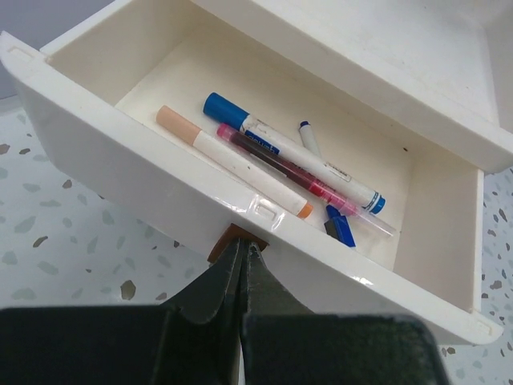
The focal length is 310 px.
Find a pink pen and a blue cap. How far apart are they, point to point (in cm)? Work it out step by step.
Pink pen: at (294, 172), depth: about 22.2 cm
Blue cap: at (220, 108), depth: about 21.9 cm
Difference in the image plane: about 6.9 cm
Depth difference = 22.2 - 21.9 = 0.3 cm
Straight-line distance = sqrt(difference in the image plane^2 + depth difference^2) = sqrt(6.9^2 + 0.3^2) = 6.9 cm
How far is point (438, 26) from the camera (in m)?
0.255
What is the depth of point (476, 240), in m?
0.178
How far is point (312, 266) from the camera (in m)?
0.144
